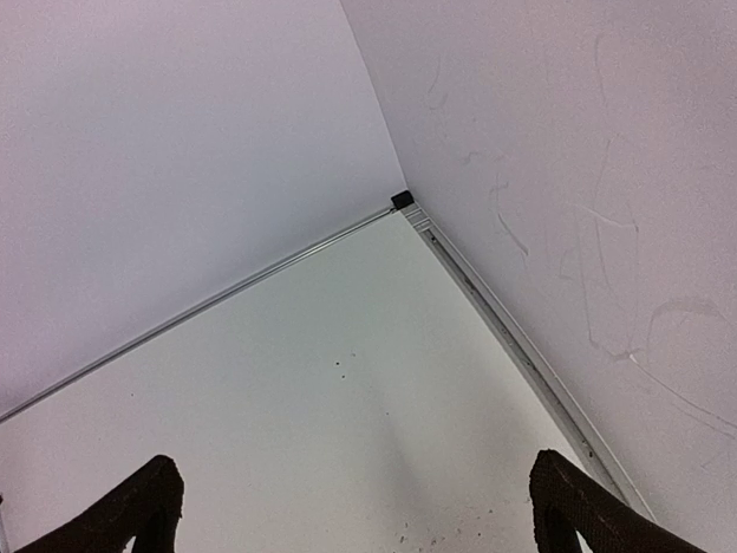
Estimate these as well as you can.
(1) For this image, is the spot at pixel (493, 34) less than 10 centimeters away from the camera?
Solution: nope
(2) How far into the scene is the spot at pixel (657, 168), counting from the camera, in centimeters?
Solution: 13.7 centimeters
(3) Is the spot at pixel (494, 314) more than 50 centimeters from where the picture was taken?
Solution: nope
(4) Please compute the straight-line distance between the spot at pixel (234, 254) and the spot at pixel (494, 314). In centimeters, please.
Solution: 39.0 centimeters
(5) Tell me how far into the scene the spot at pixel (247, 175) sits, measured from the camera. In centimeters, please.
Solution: 53.0 centimeters
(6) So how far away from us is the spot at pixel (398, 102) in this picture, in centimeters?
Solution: 44.4 centimeters
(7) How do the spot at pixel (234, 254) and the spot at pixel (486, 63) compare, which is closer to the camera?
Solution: the spot at pixel (486, 63)
